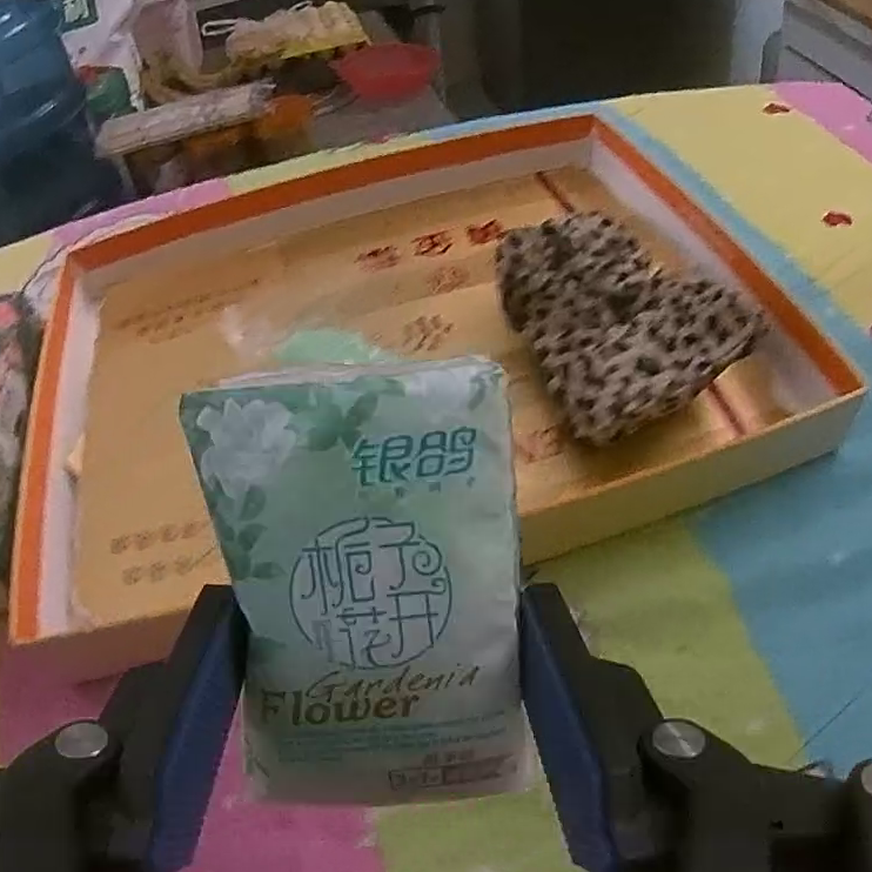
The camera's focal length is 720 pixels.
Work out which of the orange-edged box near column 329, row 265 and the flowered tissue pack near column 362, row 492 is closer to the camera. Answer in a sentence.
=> Of the flowered tissue pack near column 362, row 492 and the orange-edged box near column 329, row 265, the one nearer the lens is the flowered tissue pack.
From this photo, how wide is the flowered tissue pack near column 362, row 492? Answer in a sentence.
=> The breadth of the flowered tissue pack near column 362, row 492 is about 43 mm.
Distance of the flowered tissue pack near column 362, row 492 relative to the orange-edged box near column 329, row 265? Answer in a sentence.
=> The vector from the orange-edged box near column 329, row 265 to the flowered tissue pack near column 362, row 492 has a length of 261 mm.
